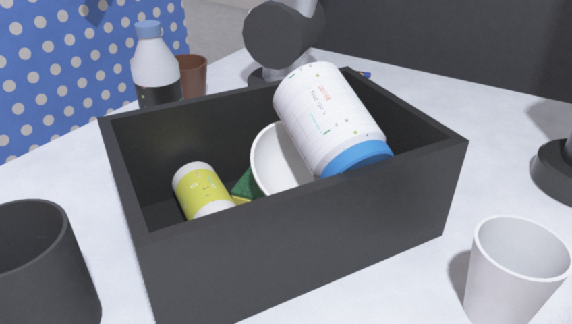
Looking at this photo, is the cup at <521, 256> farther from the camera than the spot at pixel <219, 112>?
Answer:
No.
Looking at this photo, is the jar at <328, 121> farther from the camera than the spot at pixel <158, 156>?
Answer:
No.
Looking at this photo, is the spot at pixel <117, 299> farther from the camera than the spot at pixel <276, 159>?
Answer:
No.
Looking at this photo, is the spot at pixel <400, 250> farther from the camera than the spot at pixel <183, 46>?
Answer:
No.
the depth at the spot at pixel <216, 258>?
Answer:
About 319 millimetres.
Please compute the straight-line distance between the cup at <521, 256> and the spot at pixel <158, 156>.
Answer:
It comes to 368 millimetres.
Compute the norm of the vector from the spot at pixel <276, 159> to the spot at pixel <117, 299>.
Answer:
roughly 202 millimetres
